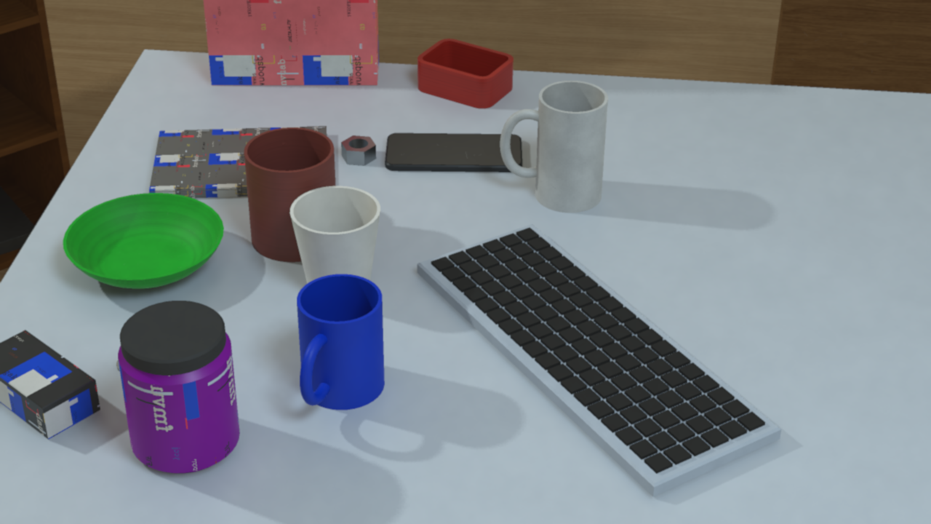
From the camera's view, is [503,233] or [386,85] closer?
[503,233]

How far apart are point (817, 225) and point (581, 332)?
31.5cm

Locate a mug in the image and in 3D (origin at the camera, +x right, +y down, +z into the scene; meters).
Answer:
(284, 185), at (-0.166, -0.070, 1.424)

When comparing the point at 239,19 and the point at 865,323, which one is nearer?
the point at 865,323

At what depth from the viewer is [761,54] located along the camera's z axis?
130.13 inches

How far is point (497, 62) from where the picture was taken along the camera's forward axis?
69.26 inches

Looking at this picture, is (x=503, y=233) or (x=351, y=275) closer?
(x=351, y=275)

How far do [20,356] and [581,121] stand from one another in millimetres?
562

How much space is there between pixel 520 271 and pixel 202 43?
204.9cm

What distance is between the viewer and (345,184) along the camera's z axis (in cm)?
158.8

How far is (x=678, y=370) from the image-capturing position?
131.5cm

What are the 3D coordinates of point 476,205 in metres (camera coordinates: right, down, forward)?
(0.011, -0.056, 1.557)

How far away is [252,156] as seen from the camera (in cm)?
146.9

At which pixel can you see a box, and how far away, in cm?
(44,386), 126.2 cm

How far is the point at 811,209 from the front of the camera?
5.105 feet

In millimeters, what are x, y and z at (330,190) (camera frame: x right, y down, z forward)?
(-124, -66, 1426)

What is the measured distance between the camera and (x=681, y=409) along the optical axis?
1270mm

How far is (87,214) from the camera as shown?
1.48 metres

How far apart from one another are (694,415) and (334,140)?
0.57 m
